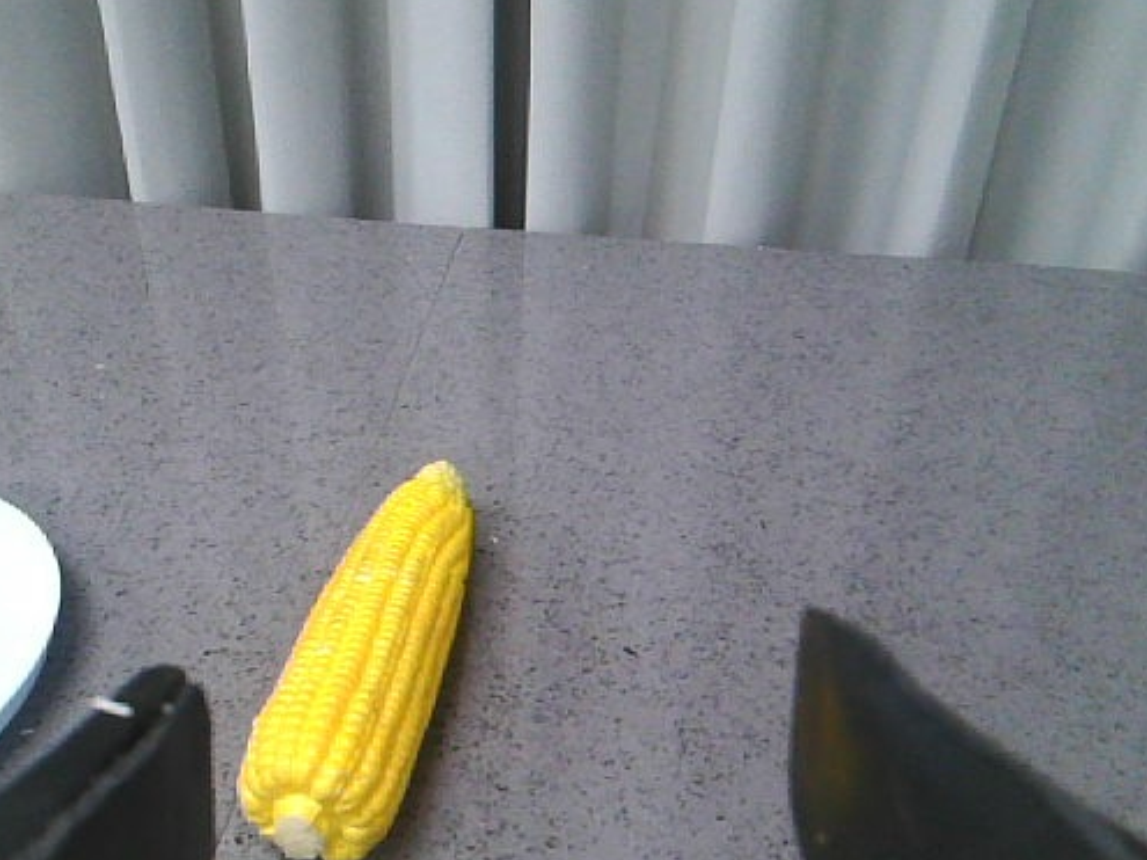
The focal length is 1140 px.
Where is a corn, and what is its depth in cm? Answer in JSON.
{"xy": [337, 733], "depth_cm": 33.3}
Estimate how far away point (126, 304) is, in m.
0.640
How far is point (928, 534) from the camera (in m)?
0.481
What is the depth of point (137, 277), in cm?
66.6
